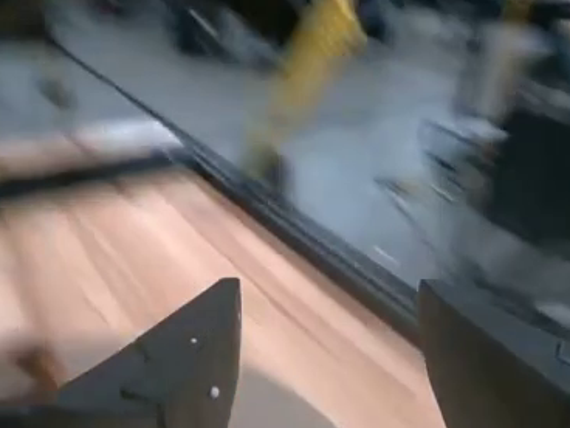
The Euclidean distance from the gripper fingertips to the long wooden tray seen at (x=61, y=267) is forty-two centimetres.
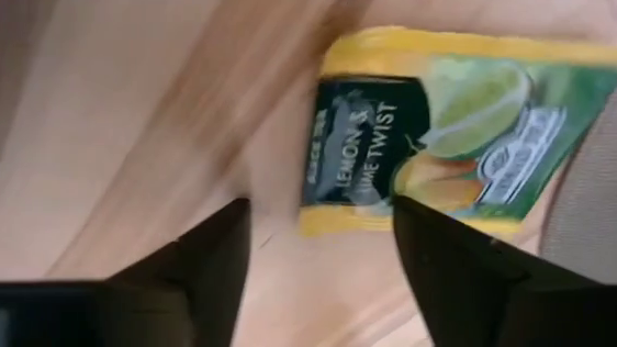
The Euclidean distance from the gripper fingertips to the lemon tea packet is five centimetres.
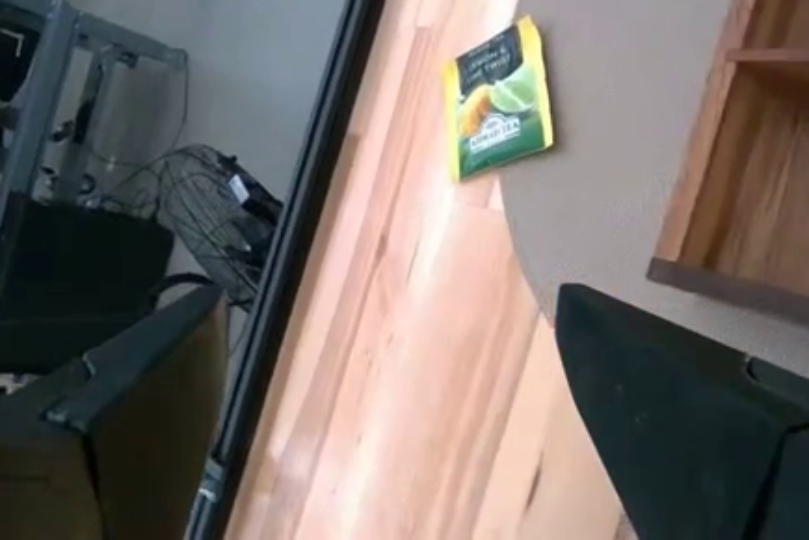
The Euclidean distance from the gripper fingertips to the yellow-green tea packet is twenty-four centimetres.
